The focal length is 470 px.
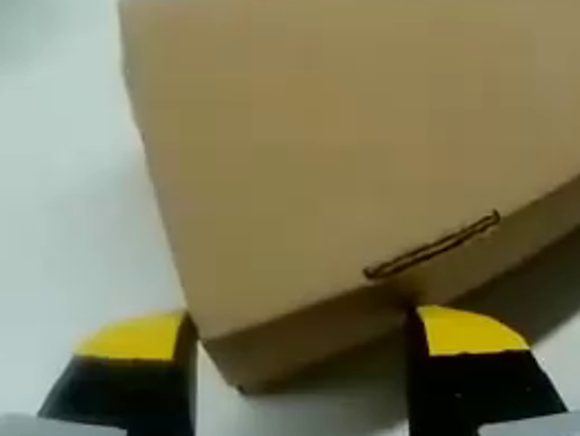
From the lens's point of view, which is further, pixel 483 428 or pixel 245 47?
pixel 245 47

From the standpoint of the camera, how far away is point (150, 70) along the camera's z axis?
0.482ft

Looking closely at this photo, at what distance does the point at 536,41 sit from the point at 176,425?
17.0 cm

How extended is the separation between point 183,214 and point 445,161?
7.1 centimetres

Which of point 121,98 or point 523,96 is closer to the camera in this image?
point 523,96

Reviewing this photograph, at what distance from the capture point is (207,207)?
0.118 m

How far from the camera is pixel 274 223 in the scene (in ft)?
0.375

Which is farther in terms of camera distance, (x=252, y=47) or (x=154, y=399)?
(x=252, y=47)

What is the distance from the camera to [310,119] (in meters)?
0.132

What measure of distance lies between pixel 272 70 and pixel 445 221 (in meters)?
0.072

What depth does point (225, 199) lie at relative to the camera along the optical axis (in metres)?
0.119

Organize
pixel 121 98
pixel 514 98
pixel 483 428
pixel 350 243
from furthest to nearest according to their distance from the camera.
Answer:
pixel 121 98
pixel 514 98
pixel 350 243
pixel 483 428

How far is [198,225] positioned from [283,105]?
0.045m

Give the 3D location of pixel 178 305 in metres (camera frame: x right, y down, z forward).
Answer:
(-0.048, 0.040, 0.199)

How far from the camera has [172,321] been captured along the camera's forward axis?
107 millimetres

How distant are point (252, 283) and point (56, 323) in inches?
5.23

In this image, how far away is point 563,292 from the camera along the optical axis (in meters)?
0.194

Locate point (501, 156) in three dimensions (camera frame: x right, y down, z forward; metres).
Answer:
(0.060, -0.015, 0.124)

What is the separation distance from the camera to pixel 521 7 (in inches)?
6.42

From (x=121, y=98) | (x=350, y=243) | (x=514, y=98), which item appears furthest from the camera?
(x=121, y=98)

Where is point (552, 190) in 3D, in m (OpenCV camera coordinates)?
(0.073, -0.004, 0.118)

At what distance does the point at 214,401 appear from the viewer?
6.89 inches

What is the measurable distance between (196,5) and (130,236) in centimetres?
11.3
